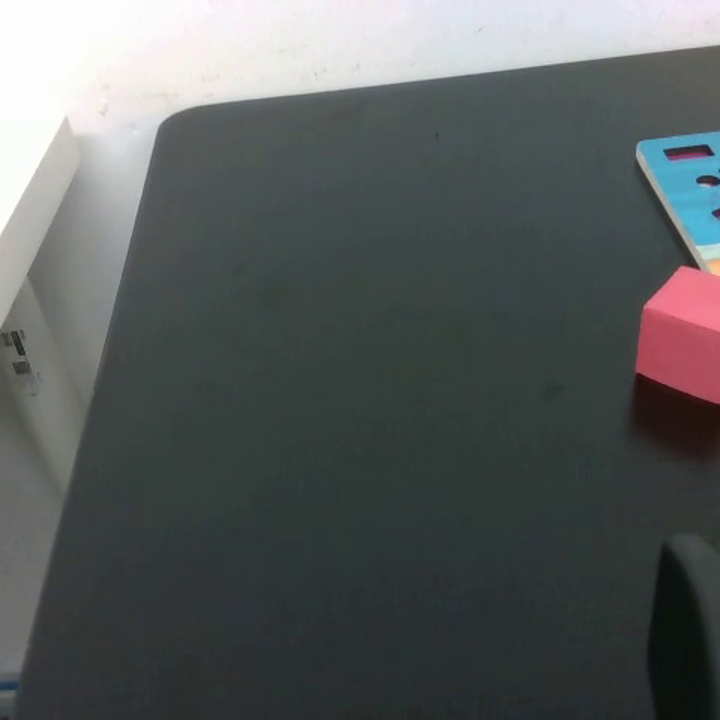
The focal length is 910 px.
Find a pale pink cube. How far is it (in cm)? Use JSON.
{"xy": [702, 323], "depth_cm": 34.4}
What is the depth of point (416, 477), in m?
0.34
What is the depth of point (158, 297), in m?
0.45
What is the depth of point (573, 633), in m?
0.28
